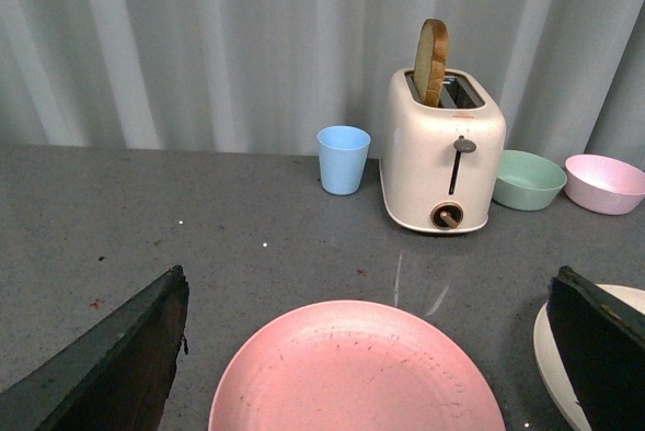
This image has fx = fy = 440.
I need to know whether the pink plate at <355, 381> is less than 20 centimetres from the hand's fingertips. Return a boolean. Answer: False
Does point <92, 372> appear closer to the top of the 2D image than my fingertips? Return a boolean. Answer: False
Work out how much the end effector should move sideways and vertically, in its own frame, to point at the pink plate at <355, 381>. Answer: 1.7 centimetres right and 27.4 centimetres down
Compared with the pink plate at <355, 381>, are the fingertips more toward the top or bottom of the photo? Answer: Top
